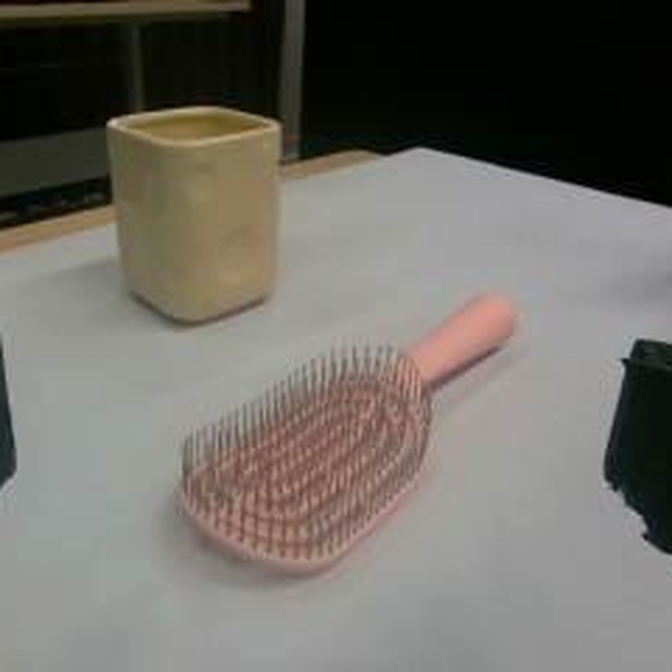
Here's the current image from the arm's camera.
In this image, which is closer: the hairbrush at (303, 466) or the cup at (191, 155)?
hairbrush

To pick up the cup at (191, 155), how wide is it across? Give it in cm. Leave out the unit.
9.8

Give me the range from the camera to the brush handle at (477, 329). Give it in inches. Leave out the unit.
12.6

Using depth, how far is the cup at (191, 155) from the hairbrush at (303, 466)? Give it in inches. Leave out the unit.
6.6

